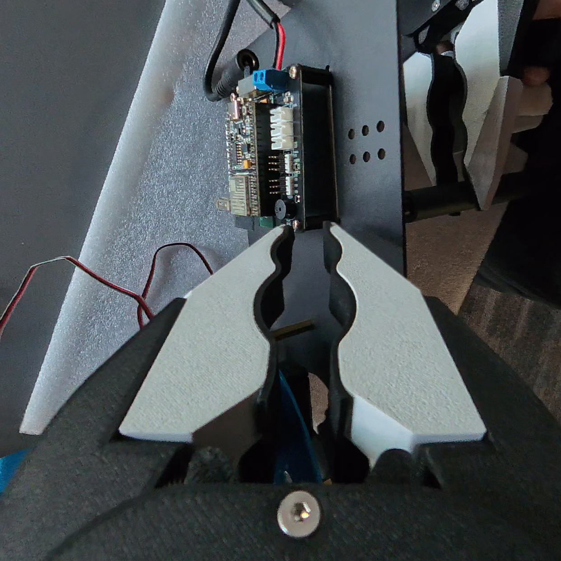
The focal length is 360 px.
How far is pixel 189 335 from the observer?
0.087 metres

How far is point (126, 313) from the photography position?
249 millimetres

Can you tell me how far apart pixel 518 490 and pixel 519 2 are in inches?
7.72

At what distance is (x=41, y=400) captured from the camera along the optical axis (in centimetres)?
25.4

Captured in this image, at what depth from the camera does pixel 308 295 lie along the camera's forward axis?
0.196 meters

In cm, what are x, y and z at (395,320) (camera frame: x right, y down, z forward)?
(2.8, 0.9, 8.6)

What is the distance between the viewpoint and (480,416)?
2.56 inches

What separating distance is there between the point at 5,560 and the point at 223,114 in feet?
0.733

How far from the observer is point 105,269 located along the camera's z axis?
239 millimetres

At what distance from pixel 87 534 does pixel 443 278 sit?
285 millimetres

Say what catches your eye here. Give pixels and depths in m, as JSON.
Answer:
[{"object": "white foam sheet", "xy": [140, 193], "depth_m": 0.231}, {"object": "black metal plate", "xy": [365, 71], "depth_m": 0.133}, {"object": "circuit board", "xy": [266, 151], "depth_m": 0.160}]

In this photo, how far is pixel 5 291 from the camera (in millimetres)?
236

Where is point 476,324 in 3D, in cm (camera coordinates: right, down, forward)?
(91.3, 20.1, 162.0)

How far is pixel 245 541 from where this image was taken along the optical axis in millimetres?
50

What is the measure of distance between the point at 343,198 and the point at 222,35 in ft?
0.406
